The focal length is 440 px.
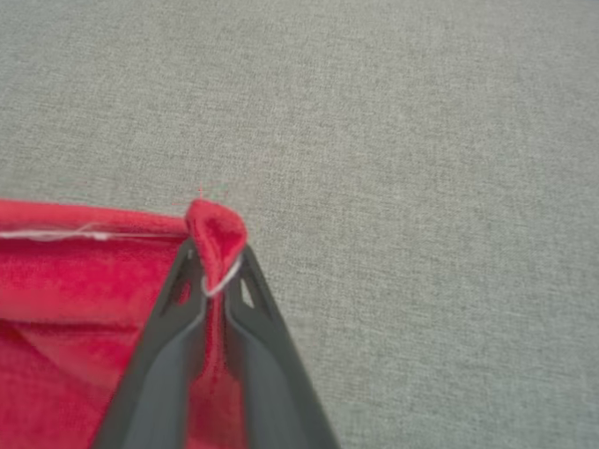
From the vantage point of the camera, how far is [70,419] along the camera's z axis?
140 millimetres

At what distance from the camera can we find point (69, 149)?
196mm

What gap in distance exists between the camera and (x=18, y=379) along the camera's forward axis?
0.142 m

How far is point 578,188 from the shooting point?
0.765 ft

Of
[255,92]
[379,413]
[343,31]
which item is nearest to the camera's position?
[379,413]

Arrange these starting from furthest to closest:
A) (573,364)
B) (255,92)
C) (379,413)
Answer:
(255,92)
(573,364)
(379,413)

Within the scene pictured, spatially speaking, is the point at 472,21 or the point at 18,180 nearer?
the point at 18,180

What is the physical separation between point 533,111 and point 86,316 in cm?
24.6

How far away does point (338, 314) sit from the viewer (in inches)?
7.05

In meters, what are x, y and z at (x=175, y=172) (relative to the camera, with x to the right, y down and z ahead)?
(-0.058, -0.025, 0.199)

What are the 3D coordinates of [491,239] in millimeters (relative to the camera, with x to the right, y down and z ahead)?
(80, 6, 208)

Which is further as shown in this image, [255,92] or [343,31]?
[343,31]

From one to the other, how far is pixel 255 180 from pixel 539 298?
0.411ft

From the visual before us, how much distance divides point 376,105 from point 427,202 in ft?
0.205

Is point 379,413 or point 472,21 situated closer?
point 379,413

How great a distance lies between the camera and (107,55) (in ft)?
0.774

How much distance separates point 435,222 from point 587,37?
200mm

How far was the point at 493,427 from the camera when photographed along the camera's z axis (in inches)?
6.66

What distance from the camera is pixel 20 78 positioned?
8.51 inches

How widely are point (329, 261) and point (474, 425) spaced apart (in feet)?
0.246

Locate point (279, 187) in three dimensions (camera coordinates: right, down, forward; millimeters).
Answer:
(-9, -17, 204)

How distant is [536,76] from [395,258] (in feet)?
0.519

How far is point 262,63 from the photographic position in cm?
24.8
